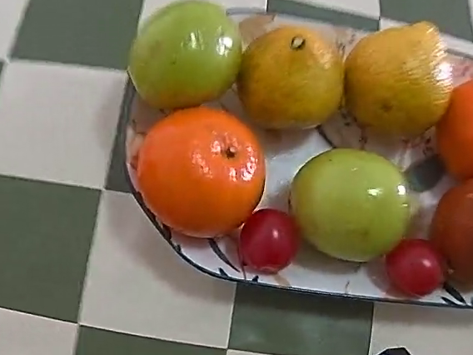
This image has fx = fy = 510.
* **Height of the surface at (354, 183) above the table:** 2.2 inches.
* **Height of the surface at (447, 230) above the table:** 1.7 inches.
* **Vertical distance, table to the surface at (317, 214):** 1.9 inches.
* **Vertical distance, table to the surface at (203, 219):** 1.8 inches.
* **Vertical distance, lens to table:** 10.5 inches.
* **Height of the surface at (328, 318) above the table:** 0.0 inches.
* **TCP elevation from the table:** 5.2 inches.
